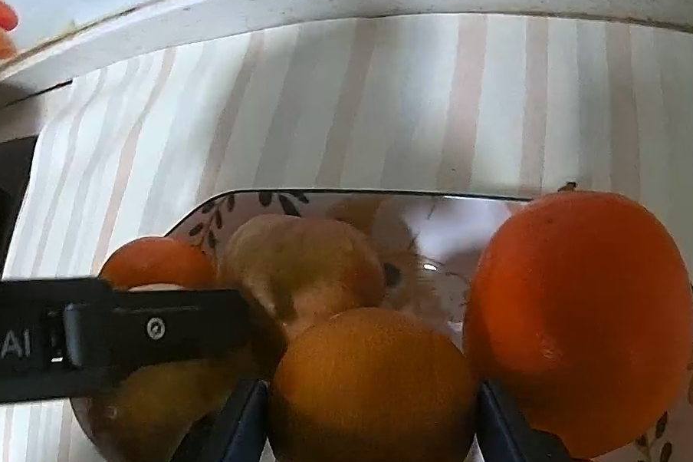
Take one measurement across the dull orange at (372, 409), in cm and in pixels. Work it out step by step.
Physical span ≈ 4.6 cm
Endpoints: (270, 401), (473, 418)
Span in the image = sqrt((473 - 270)^2 + (418 - 401)^2) = 204 px
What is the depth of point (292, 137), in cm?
25.0
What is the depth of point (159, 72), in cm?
30.6
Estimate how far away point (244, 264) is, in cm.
15.6
